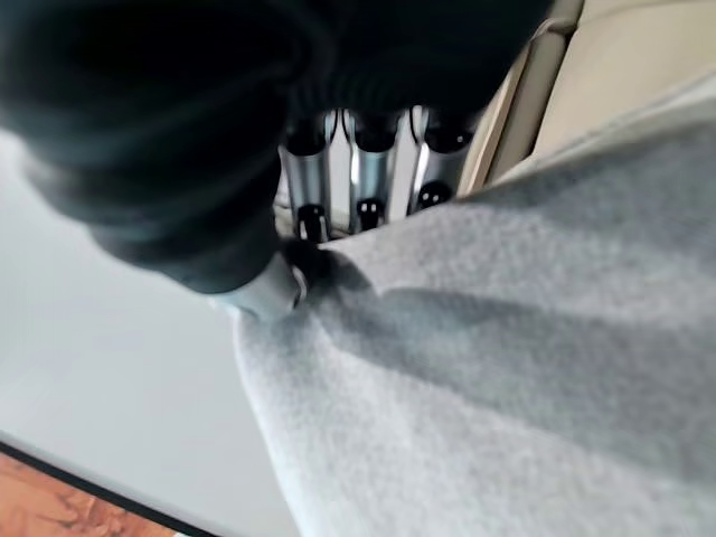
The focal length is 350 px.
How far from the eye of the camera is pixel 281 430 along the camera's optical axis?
4.01 inches

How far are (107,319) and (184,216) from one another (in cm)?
75.3

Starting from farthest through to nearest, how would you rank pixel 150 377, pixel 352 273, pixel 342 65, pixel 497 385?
pixel 150 377
pixel 352 273
pixel 497 385
pixel 342 65

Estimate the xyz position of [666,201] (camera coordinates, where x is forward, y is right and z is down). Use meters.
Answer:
(0.076, 0.070, -0.018)

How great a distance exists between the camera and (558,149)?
0.300 feet

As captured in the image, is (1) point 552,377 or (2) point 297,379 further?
(2) point 297,379

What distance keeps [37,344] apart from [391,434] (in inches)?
34.45

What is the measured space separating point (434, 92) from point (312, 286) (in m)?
0.06

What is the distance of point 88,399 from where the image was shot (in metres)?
0.70

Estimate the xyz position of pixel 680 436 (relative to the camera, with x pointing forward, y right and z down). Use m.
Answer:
(0.064, 0.062, 0.028)

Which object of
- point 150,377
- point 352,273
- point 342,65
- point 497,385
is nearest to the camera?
point 342,65

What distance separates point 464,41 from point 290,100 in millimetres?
33

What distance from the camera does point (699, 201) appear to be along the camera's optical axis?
0.240ft

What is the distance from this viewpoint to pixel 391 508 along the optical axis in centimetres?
8.6

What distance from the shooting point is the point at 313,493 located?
96mm

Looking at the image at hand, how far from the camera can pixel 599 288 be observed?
8.0 cm

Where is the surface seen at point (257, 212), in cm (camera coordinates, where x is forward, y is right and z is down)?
(7.0, -1.6, -1.5)

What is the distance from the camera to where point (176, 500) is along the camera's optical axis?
27.88 inches

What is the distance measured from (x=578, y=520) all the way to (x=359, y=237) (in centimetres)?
8.3

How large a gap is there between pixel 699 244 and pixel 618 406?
0.123 ft

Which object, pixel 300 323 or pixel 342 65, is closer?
pixel 342 65

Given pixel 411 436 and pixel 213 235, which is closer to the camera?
pixel 213 235

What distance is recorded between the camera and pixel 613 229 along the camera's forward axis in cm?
8.1
